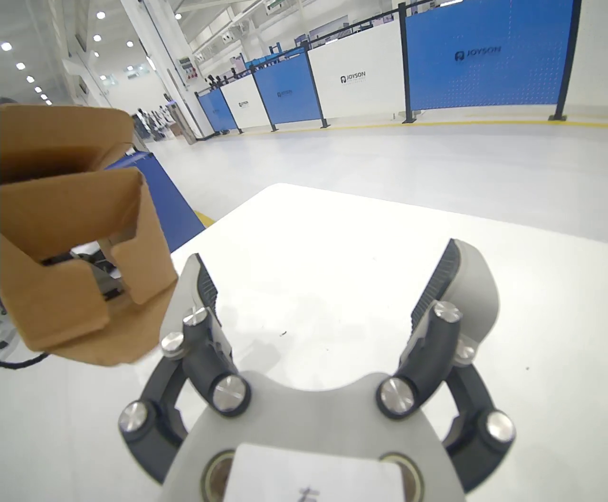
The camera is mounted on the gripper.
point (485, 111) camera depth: 7.7ft
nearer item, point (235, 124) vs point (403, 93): Point (403, 93)
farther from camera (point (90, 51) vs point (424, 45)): Point (90, 51)
